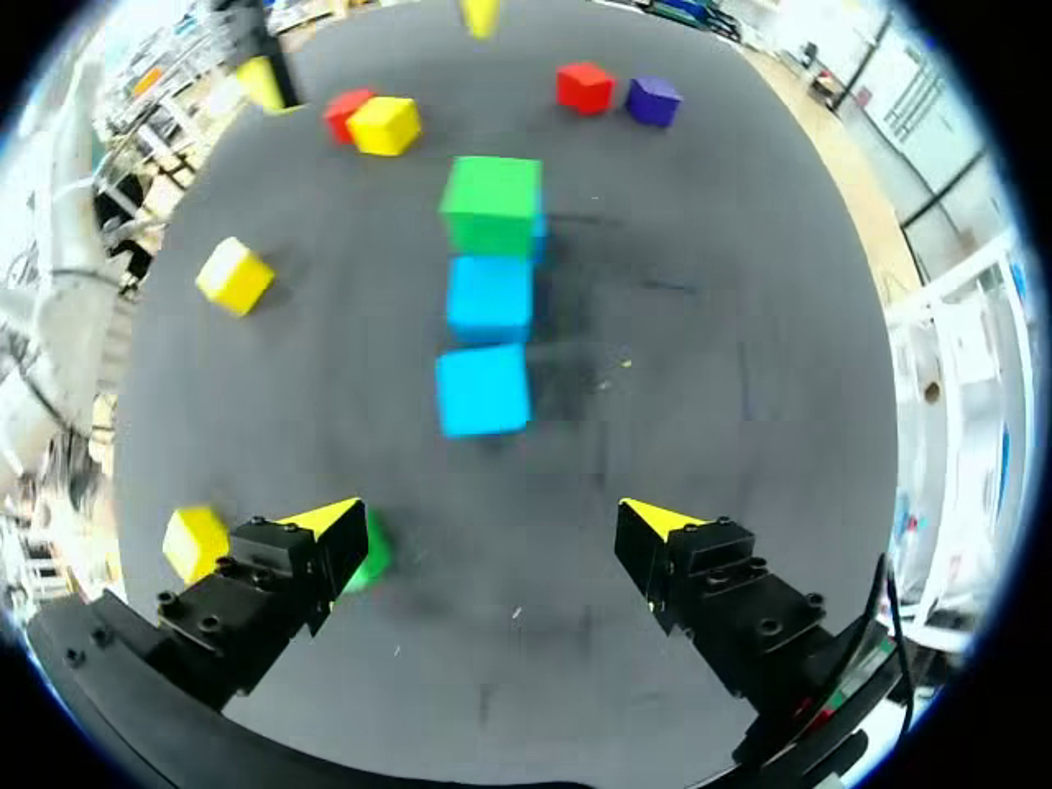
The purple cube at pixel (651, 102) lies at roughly 17 cm from the camera.
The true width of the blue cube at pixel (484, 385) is 3 cm.
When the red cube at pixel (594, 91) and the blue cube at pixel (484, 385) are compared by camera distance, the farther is the red cube.
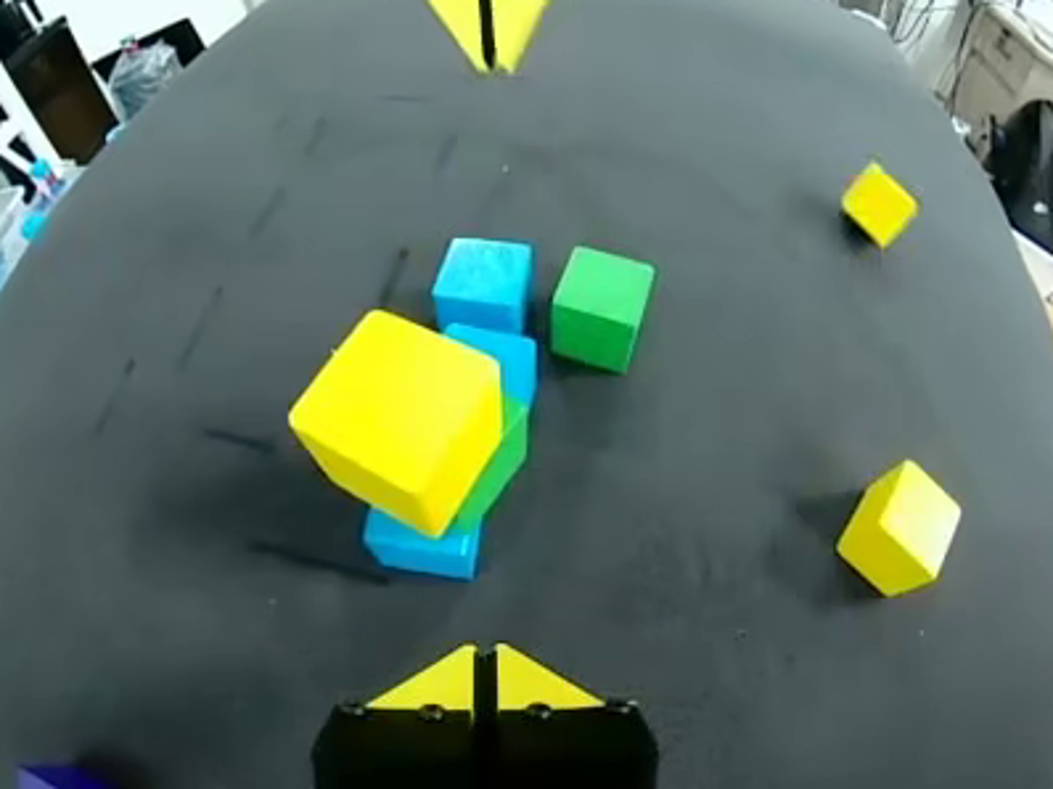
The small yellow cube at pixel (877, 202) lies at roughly 20 cm from the camera.
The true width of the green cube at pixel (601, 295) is 3 cm.
